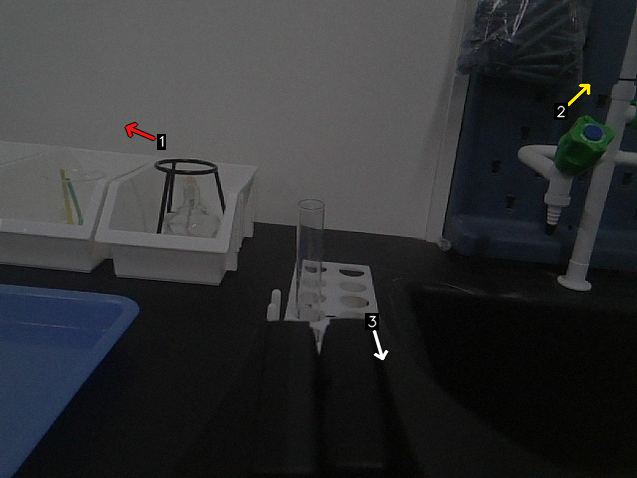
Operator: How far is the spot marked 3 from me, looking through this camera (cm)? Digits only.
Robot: 9.8
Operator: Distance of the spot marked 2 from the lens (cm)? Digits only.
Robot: 73.5
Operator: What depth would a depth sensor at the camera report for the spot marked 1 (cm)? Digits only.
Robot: 82.3
